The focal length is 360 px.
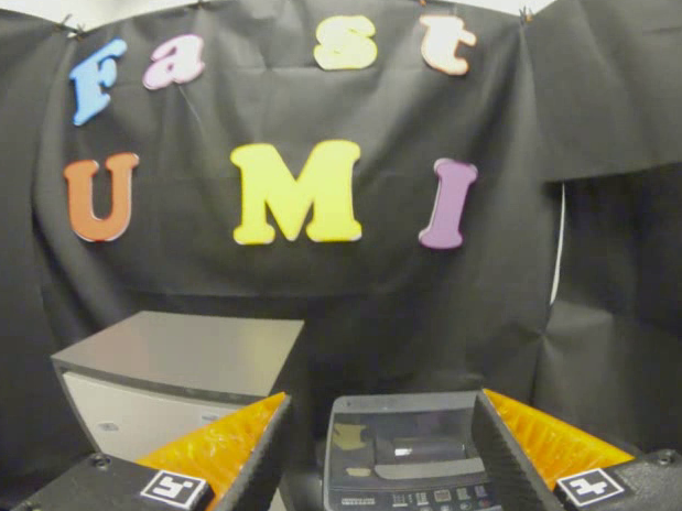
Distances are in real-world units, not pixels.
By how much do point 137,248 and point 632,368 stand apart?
1.356 meters

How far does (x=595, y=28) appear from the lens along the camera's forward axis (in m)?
0.519

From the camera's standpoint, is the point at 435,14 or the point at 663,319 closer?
the point at 663,319

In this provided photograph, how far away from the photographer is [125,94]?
33.79 inches

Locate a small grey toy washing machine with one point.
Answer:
(409,499)

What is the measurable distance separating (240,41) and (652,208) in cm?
120.5

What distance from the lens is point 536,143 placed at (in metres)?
0.849

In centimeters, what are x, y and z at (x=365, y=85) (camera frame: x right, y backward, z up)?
(5.2, -87.5, 54.0)

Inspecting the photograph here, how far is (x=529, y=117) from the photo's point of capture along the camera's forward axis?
2.792 feet

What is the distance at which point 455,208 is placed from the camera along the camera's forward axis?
930 mm

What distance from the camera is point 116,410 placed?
1.147ft

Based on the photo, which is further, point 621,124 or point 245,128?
point 245,128

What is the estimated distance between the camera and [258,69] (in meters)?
0.862

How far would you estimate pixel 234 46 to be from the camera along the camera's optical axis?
847 millimetres

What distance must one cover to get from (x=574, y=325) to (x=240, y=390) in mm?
828

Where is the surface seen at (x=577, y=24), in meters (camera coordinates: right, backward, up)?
(0.600, -0.578, 0.732)

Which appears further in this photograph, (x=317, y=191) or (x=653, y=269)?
(x=317, y=191)

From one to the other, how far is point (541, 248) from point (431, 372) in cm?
53.7
